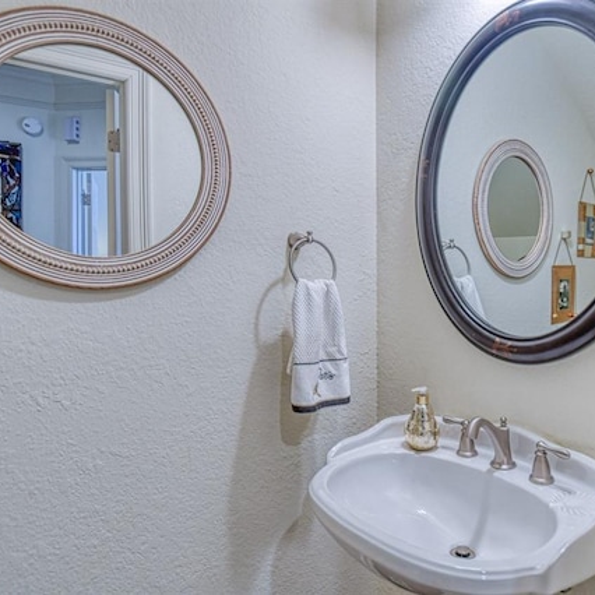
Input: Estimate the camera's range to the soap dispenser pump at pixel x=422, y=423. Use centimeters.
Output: Roughly 145.6 cm
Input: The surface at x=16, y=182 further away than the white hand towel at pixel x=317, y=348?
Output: Nope
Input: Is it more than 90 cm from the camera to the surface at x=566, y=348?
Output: Yep
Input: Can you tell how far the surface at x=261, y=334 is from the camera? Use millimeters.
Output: Roughly 1464 mm
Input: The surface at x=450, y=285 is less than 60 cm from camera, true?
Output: Nope
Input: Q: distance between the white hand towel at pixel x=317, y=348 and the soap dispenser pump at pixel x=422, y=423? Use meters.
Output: Roughly 0.335 m
